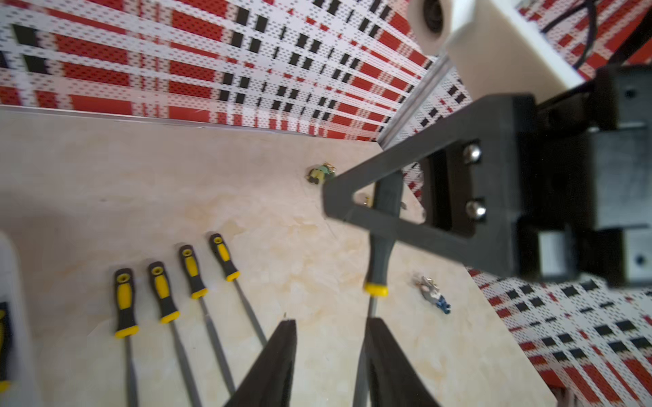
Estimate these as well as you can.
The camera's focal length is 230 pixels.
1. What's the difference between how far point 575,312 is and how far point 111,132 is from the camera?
18.4 cm
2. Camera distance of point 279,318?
29.4 cm
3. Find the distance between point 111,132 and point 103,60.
9.2 cm
